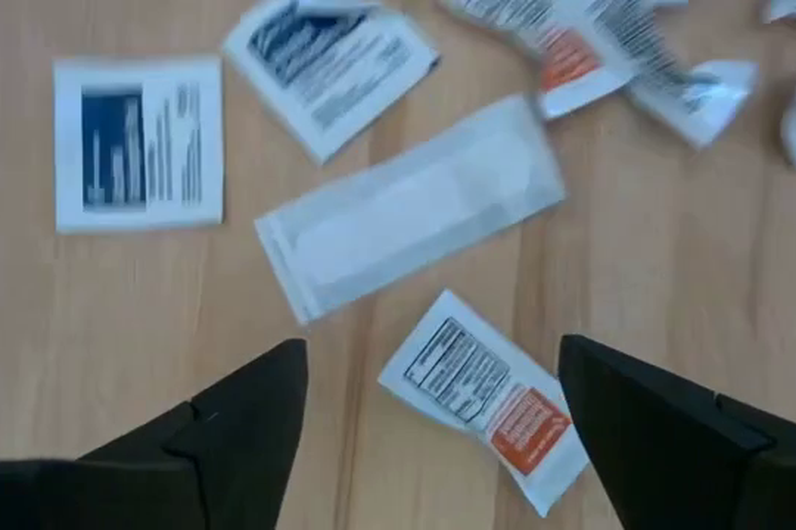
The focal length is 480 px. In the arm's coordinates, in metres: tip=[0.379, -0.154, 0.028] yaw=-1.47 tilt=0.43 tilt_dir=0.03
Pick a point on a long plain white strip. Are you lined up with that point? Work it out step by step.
Long plain white strip: pixel (412, 209)
Going straight down, the gripper lands at: (417, 343)
Offset right in the picture ≈ -0.002 m
Offset up in the picture ≈ 0.039 m
Picture right, in the arm's axes = (cos(yaw), sin(yaw)) = (cos(-1.47), sin(-1.47)) = (0.101, -0.995)
Picture up, in the arm's axes = (-sin(yaw), cos(yaw)) = (0.995, 0.101)
Move = offset right × picture right + offset up × picture up = -0.002 × (0.101, -0.995) + 0.039 × (0.995, 0.101) = (0.039, 0.006) m
Goal = tip + move = (0.379, -0.154) + (0.039, 0.006) = (0.418, -0.148) m
Length of the move = √(0.039² + 0.006²) = 0.039 m
Lined up (within 0.02 m)? 0.039 ≥ 0.02, so no
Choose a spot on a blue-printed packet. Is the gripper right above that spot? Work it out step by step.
Blue-printed packet: pixel (139, 143)
Going straight down, the gripper lands at: (417, 343)
Offset right in the picture ≈ -0.085 m
Offset up in the picture ≈ 0.061 m
Picture right, in the arm's axes = (cos(yaw), sin(yaw)) = (cos(-1.47), sin(-1.47)) = (0.101, -0.995)
Picture up, in the arm's axes = (-sin(yaw), cos(yaw)) = (0.995, 0.101)
Move = offset right × picture right + offset up × picture up = -0.085 × (0.101, -0.995) + 0.061 × (0.995, 0.101) = (0.052, 0.091) m
Goal = tip + move = (0.379, -0.154) + (0.052, 0.091) = (0.431, -0.063) m
Length of the move = √(0.052² + 0.091²) = 0.105 m
Lined up (within 0.02 m)? 0.105 ≥ 0.02, so no
